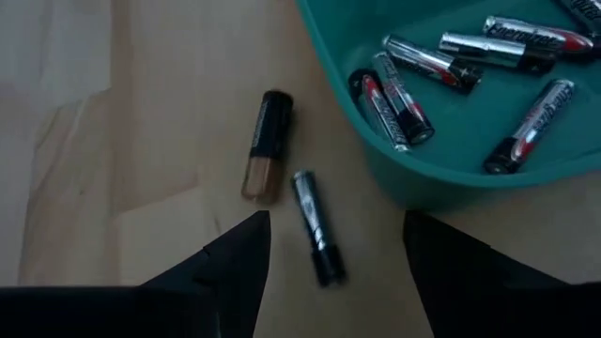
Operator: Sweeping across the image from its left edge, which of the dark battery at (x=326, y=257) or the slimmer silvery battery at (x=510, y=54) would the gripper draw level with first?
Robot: the dark battery
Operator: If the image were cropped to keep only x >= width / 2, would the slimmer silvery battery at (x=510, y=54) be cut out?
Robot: no
